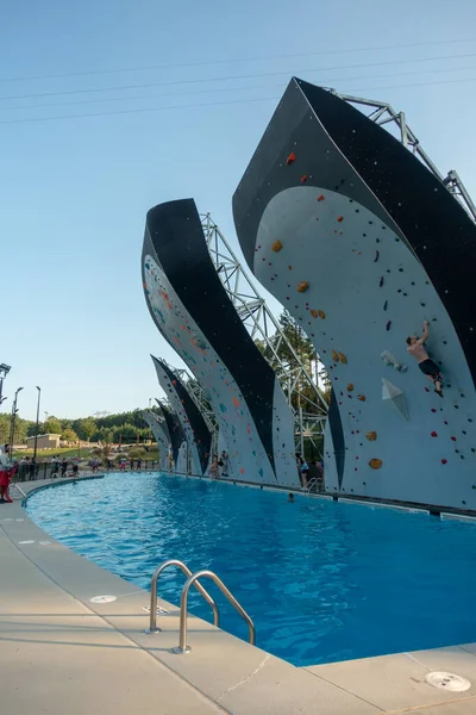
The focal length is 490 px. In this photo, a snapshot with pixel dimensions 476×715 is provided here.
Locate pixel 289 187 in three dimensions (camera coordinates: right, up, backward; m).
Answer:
(1.14, 3.75, -10.82)

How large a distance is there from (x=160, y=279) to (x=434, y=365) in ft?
41.9

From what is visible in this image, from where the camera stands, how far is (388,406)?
11.5 metres

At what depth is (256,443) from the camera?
787 inches

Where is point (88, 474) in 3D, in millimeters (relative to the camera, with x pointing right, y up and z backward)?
(-9043, -7097, -29625)

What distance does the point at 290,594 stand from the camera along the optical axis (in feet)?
18.1

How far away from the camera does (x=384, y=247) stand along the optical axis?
9789mm

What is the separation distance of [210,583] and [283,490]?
11778 millimetres

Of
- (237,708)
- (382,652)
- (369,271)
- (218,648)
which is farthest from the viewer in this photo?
(369,271)

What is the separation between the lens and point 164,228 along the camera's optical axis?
58.7 ft

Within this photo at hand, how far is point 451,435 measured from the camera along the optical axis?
995cm

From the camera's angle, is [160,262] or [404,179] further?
[160,262]

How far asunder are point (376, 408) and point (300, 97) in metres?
7.09

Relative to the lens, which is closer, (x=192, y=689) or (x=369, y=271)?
(x=192, y=689)

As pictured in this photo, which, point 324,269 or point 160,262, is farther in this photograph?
point 160,262

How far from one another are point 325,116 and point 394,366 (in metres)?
5.29

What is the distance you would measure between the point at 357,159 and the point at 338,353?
193 inches

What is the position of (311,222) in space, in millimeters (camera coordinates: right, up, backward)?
(1613, 2976, -10781)

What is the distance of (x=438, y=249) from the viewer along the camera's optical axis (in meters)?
8.90

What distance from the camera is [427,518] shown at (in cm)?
1023

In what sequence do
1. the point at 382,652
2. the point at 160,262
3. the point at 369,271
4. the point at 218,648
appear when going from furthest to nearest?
1. the point at 160,262
2. the point at 369,271
3. the point at 382,652
4. the point at 218,648

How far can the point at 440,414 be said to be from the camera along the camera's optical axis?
32.9 ft

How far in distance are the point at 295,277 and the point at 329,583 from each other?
7.86m
